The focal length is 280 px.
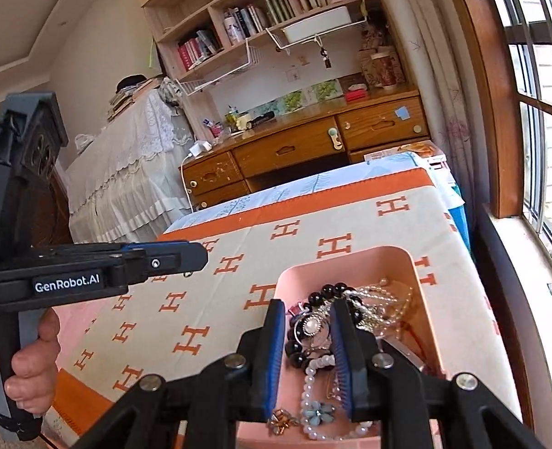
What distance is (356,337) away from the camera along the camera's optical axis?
88 mm

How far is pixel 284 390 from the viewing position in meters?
0.206

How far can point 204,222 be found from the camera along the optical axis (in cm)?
66.2

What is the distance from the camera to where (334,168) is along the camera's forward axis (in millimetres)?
1154

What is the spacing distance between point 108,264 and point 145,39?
82.19 inches

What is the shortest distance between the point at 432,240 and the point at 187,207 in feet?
4.665

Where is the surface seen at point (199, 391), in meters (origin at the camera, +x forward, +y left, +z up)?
(0.064, 0.022, -0.045)

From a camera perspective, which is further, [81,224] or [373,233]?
[81,224]

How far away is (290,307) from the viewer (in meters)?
0.272

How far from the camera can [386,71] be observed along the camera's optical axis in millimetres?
998

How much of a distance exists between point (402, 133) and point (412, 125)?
50 mm

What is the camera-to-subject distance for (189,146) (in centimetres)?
156.4

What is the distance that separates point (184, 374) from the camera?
26.8cm

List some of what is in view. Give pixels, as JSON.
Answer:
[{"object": "ring", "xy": [312, 326]}]

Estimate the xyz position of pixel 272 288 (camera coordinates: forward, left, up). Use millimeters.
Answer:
(339, 5, -79)

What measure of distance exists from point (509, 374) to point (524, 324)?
58.4 centimetres

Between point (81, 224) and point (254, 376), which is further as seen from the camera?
point (81, 224)

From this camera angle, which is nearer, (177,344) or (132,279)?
(132,279)
